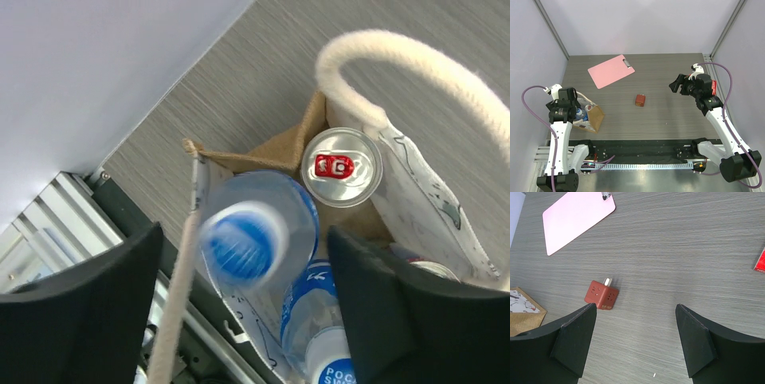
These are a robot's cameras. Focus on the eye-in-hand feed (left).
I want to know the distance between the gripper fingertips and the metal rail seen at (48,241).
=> The separation between the fingertips and the metal rail seen at (48,241) measures 0.33 m.
